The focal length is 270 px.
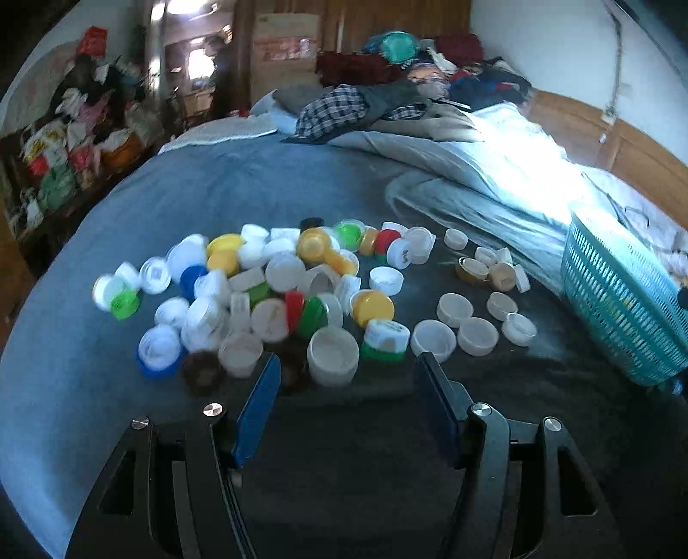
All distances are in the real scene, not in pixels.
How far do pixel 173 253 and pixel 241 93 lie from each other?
1721mm

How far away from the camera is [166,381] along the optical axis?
137 millimetres

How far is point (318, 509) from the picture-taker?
0.320ft

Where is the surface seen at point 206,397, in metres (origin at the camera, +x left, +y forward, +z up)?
(0.084, 0.135, -0.064)

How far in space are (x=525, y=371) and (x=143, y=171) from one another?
2.560 ft

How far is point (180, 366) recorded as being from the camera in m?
0.145

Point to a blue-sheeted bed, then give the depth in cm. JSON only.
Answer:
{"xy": [241, 189], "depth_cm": 37.5}

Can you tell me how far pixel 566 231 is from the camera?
449 mm

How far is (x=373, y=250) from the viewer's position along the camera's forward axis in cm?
25.9

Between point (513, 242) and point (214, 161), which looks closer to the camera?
point (513, 242)

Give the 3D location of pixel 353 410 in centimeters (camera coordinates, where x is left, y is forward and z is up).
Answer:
(-0.5, 14.1, -6.8)

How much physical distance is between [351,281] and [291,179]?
31.5 cm

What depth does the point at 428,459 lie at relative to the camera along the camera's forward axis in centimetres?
12.0

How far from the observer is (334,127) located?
63.5 cm

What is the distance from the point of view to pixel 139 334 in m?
0.162

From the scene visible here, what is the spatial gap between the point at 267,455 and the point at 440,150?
2.335 feet

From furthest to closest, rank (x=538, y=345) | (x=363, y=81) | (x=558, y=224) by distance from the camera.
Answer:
1. (x=363, y=81)
2. (x=558, y=224)
3. (x=538, y=345)
